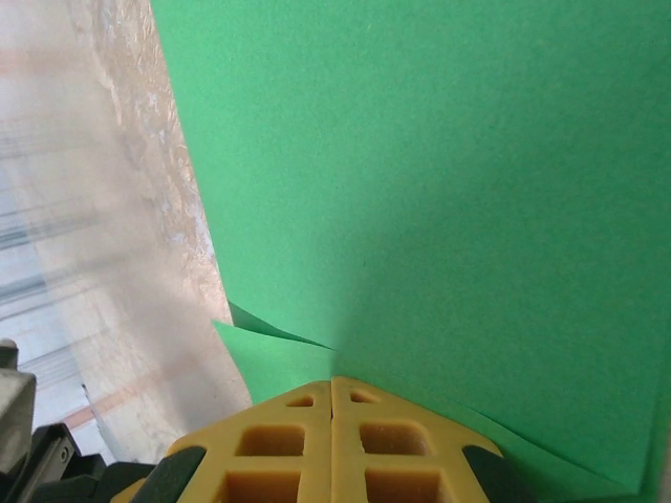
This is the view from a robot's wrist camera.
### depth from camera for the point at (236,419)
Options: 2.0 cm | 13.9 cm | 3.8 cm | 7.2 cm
7.2 cm

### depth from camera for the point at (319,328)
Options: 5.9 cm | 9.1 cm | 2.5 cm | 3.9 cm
9.1 cm

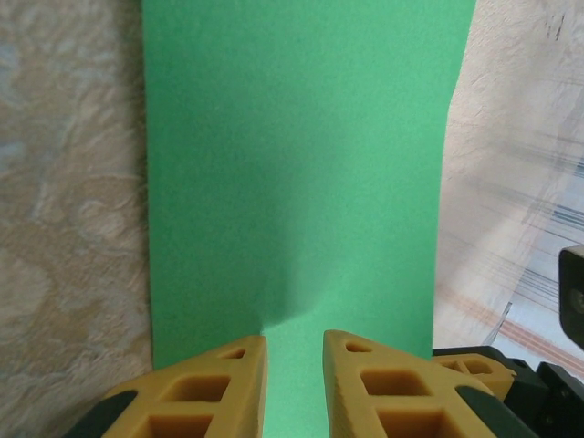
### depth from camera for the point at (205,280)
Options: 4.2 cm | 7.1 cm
7.1 cm

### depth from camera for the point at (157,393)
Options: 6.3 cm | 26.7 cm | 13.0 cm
6.3 cm

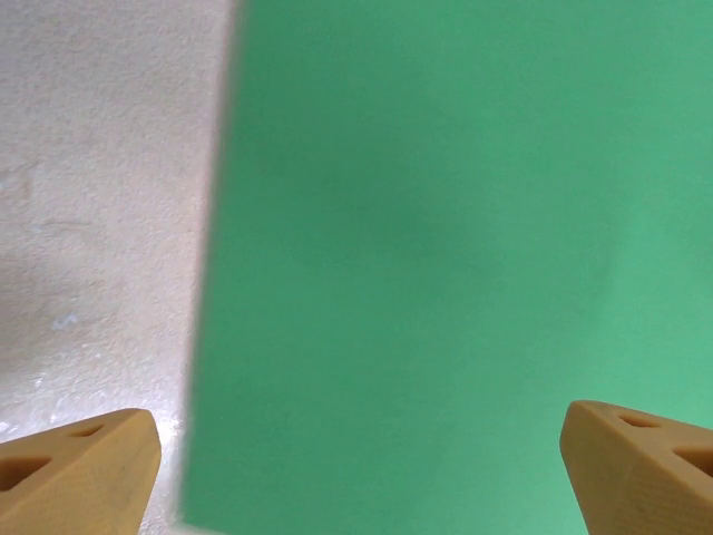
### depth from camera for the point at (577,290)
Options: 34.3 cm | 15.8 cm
15.8 cm

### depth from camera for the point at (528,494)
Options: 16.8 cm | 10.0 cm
16.8 cm

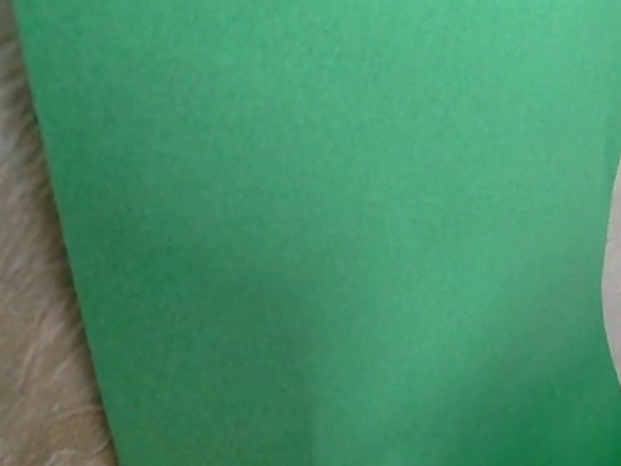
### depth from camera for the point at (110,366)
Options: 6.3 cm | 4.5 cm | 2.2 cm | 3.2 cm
6.3 cm

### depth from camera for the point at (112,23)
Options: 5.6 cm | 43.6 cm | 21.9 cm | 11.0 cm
5.6 cm

